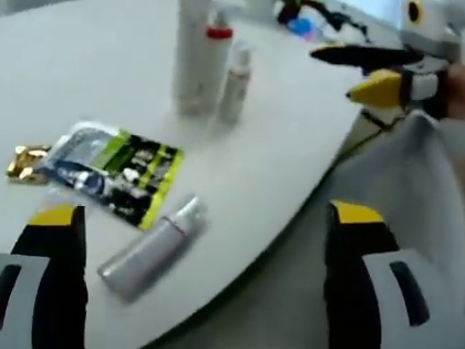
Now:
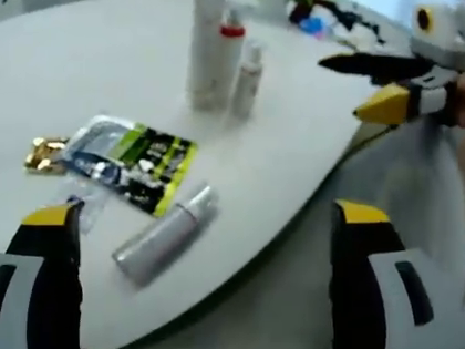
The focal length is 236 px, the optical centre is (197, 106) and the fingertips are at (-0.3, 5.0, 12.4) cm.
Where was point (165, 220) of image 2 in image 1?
[151, 234]
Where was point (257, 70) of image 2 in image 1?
[245, 73]
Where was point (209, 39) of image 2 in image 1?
[195, 41]
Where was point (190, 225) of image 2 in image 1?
[178, 239]
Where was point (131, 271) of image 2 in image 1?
[117, 287]
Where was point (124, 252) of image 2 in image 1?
[109, 267]
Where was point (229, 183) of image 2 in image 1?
[217, 192]
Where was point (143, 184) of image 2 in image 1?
[128, 194]
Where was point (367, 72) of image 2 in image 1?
[358, 63]
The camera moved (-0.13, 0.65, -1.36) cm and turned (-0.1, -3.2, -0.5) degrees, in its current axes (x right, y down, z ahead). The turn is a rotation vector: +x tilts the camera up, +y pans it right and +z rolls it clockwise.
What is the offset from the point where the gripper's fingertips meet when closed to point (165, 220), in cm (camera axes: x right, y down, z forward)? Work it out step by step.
Match in image 1: (151, 234)
Lens distortion: too large to triangulate
Depth ≈ 19.2 cm
Right of the camera ≈ -2.8 cm
Down from the camera ≈ 10.2 cm
From the fingertips = (right, down, depth) - fingertips = (-2.8, 10.2, 19.2) - (-0.3, 5.0, 12.4) = (-2.5, 5.2, 6.8) cm
Is that point where the fingertips would close? no
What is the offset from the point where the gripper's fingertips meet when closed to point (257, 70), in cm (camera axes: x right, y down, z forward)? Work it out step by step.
Match in image 1: (245, 73)
Lens distortion: small
Corrected for the turn = (245, 73) rotated by (0.1, 3.2, 0.5) degrees = (259, 73)
Disparity in y = 73 - 70 = 3 px, too small to triangulate
Depth ≈ 32.3 cm
Right of the camera ≈ 8.5 cm
Down from the camera ≈ -5.1 cm
From the fingertips = (right, down, depth) - fingertips = (8.5, -5.1, 32.3) - (-0.3, 5.0, 12.4) = (8.8, -10.1, 19.9) cm
Is that point where the fingertips would close? no
